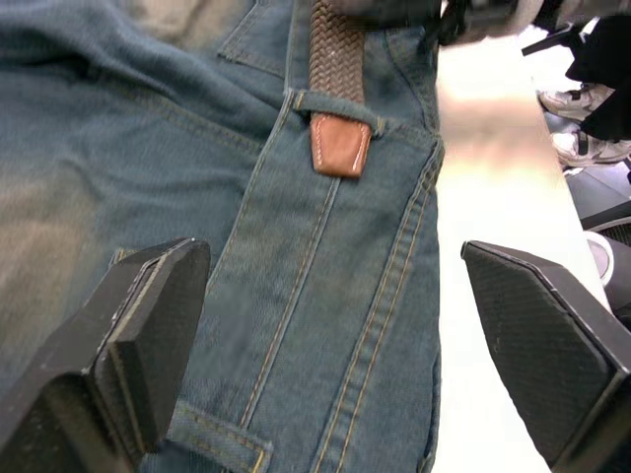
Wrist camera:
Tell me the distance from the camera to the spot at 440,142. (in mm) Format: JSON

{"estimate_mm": 207}

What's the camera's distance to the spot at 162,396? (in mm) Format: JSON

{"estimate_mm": 69}

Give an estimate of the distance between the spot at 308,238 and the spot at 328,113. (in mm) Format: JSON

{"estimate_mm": 64}

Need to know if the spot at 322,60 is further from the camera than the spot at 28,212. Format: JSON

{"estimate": true}

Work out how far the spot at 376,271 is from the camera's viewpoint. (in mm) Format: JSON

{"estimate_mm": 179}

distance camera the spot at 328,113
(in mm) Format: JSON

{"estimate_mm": 191}

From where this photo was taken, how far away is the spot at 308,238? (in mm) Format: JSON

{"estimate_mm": 174}

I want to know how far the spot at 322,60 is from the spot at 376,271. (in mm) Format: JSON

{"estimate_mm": 109}

